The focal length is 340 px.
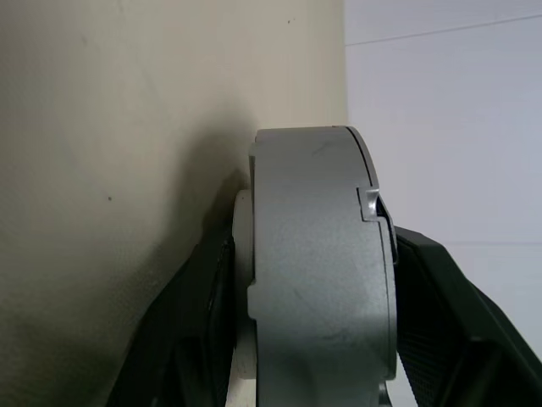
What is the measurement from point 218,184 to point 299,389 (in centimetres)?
6.4

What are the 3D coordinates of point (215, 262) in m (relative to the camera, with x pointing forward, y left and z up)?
(0.073, 0.012, -0.013)

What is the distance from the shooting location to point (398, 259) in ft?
0.26

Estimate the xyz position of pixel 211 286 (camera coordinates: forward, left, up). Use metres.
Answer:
(0.066, 0.012, -0.016)

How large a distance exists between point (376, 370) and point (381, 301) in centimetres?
1.4

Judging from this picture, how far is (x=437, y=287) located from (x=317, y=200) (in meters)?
0.03

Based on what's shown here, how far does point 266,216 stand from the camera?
7.1 centimetres

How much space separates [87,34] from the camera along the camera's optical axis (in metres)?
0.07

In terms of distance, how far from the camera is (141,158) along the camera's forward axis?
0.248 ft

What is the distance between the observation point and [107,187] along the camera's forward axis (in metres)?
0.07

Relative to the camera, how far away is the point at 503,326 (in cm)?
6.1

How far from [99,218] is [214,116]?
0.171 ft

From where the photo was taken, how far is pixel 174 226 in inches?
3.37

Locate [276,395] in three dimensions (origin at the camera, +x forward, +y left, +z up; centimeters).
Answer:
(6.8, -0.1, -3.9)

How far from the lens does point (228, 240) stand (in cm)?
8.1

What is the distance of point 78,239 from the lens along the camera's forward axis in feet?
0.20

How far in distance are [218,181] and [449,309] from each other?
0.239 feet

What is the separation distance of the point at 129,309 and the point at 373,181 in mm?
61
